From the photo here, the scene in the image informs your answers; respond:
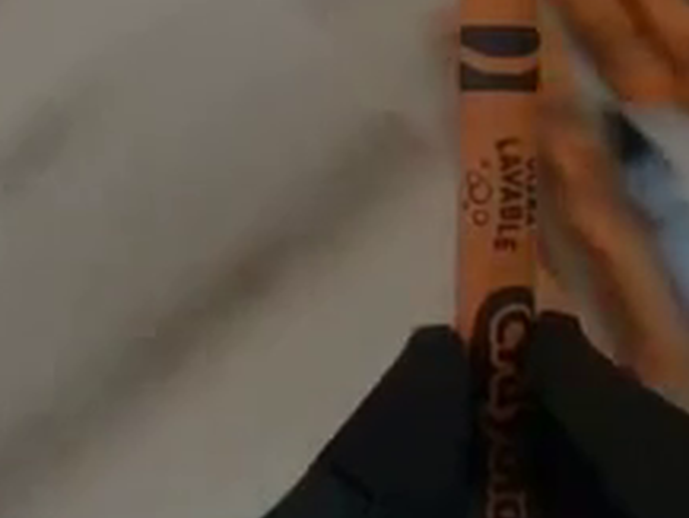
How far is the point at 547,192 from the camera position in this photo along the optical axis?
6.76 inches

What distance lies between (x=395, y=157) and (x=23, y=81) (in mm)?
63

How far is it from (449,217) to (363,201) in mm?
15

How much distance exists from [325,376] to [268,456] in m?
0.017

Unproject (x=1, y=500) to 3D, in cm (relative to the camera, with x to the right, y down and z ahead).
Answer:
(-5.8, 4.1, 18.3)

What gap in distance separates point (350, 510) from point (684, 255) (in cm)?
11.9

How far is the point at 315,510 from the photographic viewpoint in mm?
68

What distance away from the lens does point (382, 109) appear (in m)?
0.174

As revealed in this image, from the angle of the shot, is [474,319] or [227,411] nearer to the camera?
[474,319]

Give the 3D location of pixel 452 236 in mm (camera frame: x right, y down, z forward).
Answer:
(19, -4, 176)

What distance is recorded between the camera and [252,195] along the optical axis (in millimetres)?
176

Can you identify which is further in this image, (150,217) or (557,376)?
(150,217)

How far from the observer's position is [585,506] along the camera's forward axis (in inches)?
3.11

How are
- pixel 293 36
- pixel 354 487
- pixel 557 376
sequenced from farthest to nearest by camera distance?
pixel 293 36 > pixel 557 376 > pixel 354 487

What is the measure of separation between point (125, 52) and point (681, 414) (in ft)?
0.396

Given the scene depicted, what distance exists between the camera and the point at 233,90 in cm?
17.4

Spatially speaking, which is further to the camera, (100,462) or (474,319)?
(100,462)

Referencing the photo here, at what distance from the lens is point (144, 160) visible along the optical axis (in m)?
0.176

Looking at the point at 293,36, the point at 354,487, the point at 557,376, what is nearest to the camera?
the point at 354,487

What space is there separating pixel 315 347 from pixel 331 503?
0.360 ft

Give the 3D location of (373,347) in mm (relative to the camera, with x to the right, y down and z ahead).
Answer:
(5, 15, 179)

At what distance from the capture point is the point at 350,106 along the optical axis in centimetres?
17.4

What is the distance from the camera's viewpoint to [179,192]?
6.94 inches
